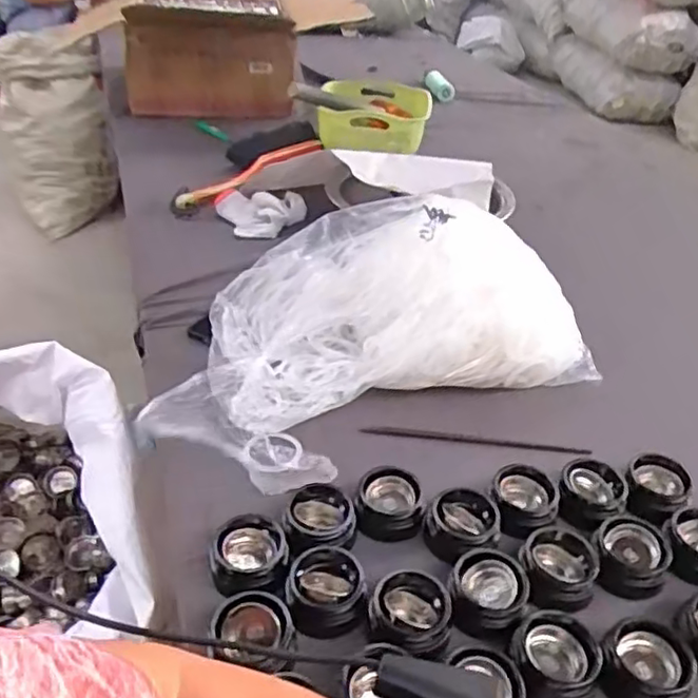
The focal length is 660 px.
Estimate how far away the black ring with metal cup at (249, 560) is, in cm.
56.1
